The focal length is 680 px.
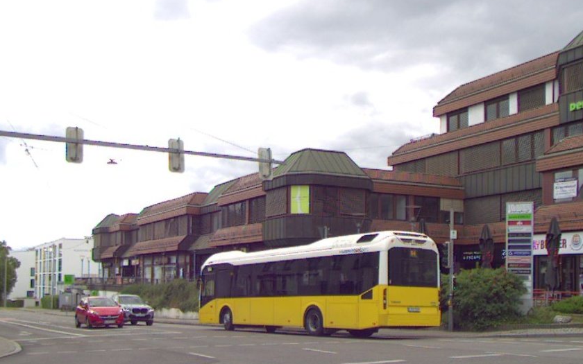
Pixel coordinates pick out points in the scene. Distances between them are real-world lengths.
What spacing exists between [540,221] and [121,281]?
3985 cm

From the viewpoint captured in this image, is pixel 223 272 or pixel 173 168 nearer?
pixel 173 168

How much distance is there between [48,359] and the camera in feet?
42.3

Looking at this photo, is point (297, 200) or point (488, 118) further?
point (488, 118)

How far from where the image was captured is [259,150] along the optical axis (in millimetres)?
22896

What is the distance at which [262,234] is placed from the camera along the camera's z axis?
45.0 meters

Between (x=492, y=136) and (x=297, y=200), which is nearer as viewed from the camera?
(x=297, y=200)

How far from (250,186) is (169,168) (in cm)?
2789

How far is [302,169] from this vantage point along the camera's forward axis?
42883 millimetres

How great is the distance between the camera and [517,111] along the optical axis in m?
46.9

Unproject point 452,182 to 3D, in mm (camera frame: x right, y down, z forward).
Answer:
(11194, 162, 49581)

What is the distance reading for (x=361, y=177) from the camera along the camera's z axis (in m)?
44.6

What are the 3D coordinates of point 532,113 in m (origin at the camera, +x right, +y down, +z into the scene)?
(14.86, -3.97, 45.01)

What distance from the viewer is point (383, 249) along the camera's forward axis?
2110cm

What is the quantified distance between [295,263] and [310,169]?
15302 millimetres

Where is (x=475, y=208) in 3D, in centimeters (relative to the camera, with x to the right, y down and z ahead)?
(1259, 185, 4880)

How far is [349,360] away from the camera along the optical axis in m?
12.6

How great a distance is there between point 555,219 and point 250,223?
20.7 meters

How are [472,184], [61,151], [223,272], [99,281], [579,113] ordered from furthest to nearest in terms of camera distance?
[99,281], [472,184], [579,113], [223,272], [61,151]

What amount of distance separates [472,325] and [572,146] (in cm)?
1512

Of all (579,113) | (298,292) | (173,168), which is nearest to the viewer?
(173,168)

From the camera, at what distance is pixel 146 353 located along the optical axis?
1384 cm

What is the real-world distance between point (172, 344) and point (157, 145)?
21.6ft
